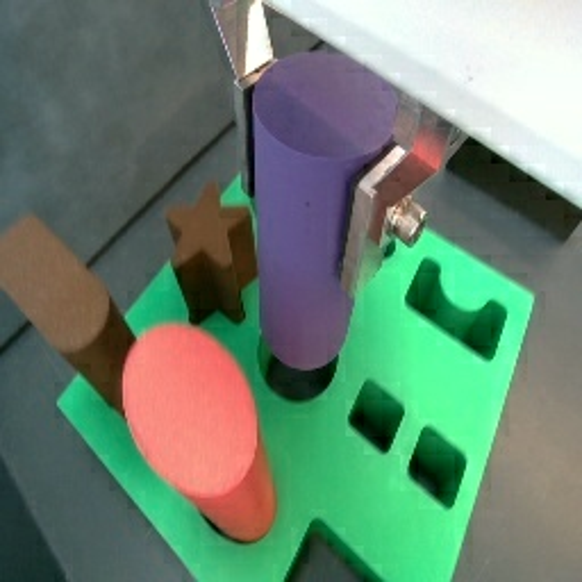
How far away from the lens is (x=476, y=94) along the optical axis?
0.207 ft

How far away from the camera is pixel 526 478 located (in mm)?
243

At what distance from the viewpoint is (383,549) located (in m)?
0.186

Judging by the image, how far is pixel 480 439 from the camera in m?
0.206

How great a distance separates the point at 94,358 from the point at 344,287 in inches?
3.84

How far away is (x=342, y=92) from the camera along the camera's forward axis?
13.4 centimetres

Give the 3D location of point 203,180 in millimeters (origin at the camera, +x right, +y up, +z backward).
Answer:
(-85, 89, -373)

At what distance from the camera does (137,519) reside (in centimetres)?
24.1

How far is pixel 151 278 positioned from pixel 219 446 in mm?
242

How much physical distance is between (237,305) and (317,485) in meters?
0.094

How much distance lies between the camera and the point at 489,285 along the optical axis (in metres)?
0.249

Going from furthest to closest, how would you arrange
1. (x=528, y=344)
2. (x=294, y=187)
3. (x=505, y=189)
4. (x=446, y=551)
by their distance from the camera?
(x=505, y=189) > (x=528, y=344) > (x=446, y=551) > (x=294, y=187)

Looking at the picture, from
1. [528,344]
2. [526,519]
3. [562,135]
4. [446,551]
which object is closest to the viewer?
[562,135]

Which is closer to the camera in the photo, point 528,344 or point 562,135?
point 562,135

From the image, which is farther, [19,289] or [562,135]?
[19,289]

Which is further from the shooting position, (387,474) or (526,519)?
(526,519)

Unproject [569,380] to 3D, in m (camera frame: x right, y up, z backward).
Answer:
(0.219, -0.050, -0.271)

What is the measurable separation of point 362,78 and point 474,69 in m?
0.082

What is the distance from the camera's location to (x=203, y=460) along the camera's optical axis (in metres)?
0.107

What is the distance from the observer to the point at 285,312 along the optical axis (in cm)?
16.8

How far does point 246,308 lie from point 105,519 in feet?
0.477

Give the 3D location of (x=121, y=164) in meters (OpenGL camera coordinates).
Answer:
(-0.156, 0.093, -0.340)
